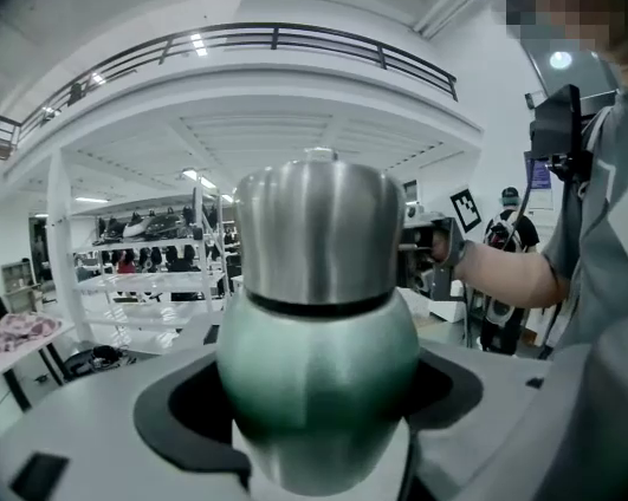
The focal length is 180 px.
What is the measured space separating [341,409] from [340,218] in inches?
3.82

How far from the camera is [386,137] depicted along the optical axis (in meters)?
2.471

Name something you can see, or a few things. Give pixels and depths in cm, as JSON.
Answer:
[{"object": "green cup", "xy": [317, 386], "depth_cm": 7.3}]

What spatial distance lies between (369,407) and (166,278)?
231.4cm

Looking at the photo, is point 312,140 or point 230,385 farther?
point 312,140

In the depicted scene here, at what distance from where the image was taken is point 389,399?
2.96 inches

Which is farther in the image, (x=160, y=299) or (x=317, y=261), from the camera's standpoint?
(x=160, y=299)

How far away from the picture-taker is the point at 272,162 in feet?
11.630

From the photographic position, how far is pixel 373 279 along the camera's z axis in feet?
0.259

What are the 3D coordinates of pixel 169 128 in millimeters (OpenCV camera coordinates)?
(-1650, -1414, 1476)

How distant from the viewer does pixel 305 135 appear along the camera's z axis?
248.4cm

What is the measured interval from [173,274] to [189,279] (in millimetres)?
416

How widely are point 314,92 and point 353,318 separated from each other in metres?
1.907

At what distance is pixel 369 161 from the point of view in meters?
3.539

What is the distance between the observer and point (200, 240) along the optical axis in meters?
1.361

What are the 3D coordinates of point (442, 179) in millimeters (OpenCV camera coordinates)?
(2287, -1289, 2646)

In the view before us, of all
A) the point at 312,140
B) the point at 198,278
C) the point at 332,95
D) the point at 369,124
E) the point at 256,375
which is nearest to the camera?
the point at 256,375

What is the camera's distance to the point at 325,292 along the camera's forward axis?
0.077 meters
